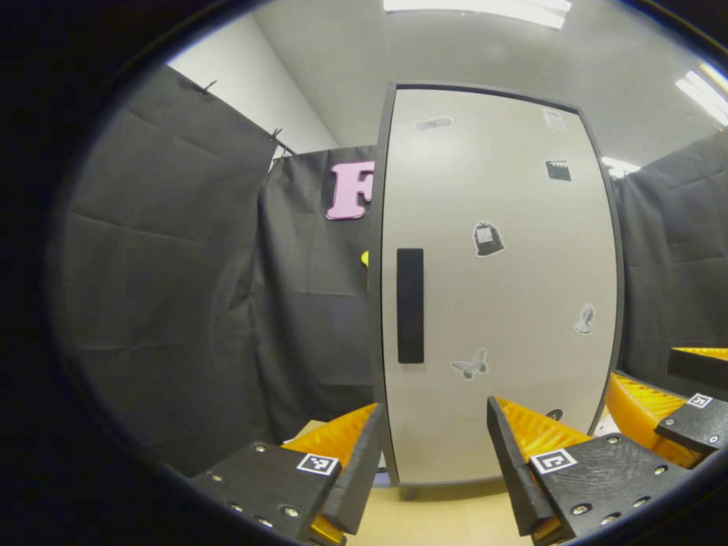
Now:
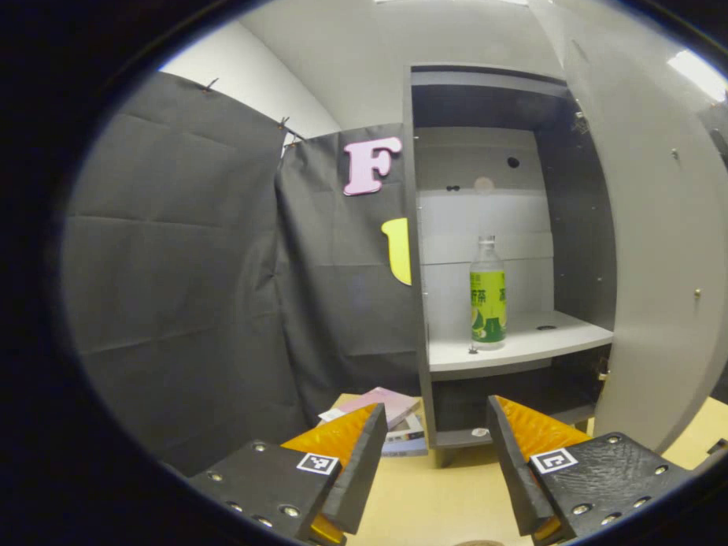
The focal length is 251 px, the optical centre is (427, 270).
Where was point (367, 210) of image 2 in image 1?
[348, 237]
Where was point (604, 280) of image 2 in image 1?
hidden
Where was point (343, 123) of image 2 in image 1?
[340, 140]
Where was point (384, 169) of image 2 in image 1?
[369, 195]
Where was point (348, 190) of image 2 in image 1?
[330, 213]
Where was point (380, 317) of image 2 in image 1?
[352, 349]
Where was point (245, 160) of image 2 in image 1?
[231, 172]
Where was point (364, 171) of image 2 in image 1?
[349, 195]
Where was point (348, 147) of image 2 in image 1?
[335, 167]
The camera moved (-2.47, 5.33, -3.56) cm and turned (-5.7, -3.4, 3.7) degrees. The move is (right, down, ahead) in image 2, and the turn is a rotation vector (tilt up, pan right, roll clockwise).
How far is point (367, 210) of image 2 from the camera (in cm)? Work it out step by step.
Same point in image 1: (348, 237)
Lens distortion: too large to triangulate
Depth ≈ 106.1 cm
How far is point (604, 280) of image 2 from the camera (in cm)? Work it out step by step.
Same point in image 1: hidden, so can't triangulate
Depth ≈ 42.9 cm
